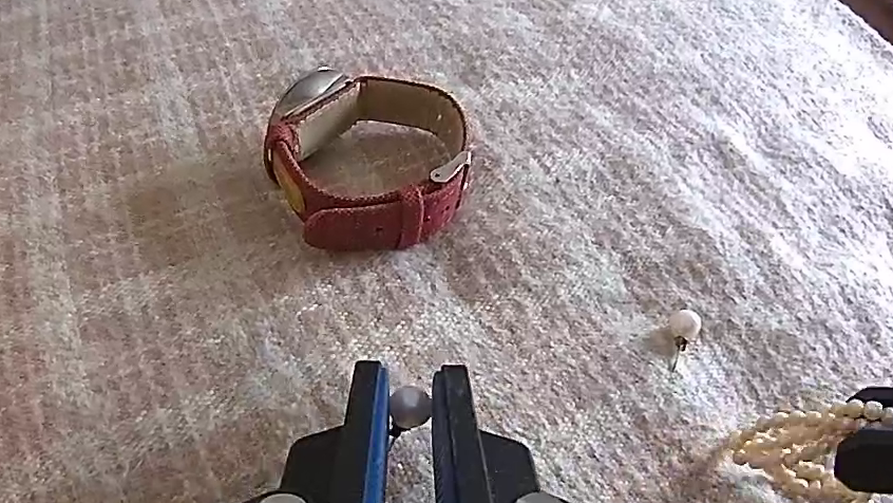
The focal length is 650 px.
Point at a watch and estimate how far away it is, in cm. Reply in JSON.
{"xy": [328, 101], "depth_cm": 19.1}
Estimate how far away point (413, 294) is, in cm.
17.1
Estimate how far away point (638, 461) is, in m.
0.146
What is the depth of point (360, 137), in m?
0.209
